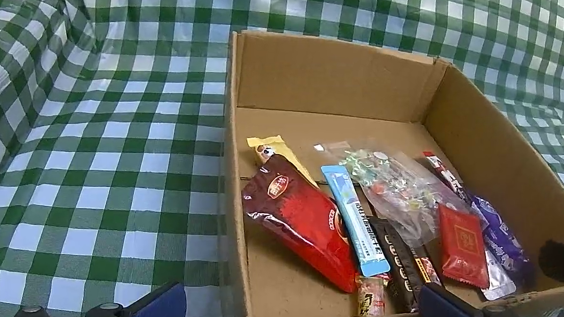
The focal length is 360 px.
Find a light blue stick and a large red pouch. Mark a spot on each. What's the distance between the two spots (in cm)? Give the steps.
Light blue stick: at (356, 223), depth ≈ 29.4 cm
Large red pouch: at (299, 227), depth ≈ 26.3 cm
Offset in the image plane ≈ 4.7 cm
Depth offset = 29.4 - 26.3 = 3.1 cm
Distance = sqrt(offset in the image plane^2 + depth offset^2) = sqrt(4.7^2 + 3.1^2) = 5.6 cm
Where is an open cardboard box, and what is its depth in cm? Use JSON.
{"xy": [327, 88], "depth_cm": 42.8}
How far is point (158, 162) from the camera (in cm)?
37.6
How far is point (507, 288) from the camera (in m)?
0.287
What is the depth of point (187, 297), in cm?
27.1
